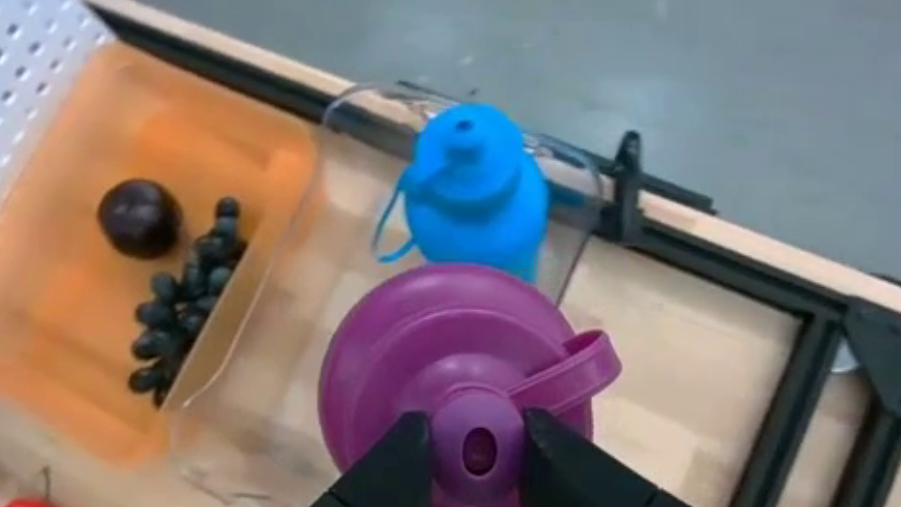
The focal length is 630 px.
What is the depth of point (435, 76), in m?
1.42
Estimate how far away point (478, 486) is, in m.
0.10
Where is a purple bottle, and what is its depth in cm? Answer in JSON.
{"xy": [457, 345], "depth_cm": 12.5}
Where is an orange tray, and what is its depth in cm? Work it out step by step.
Pixel: (35, 329)
Endpoints: (34, 413), (228, 92)
Size in pixels = √((228 - 34)² + (413 - 92)²) = 375 px
Real size ≈ 26.4 cm
Depth = focal length × real size / size in pixels = 630 × 26.4 / 375 = 44.4 cm
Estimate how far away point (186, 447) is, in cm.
45.7
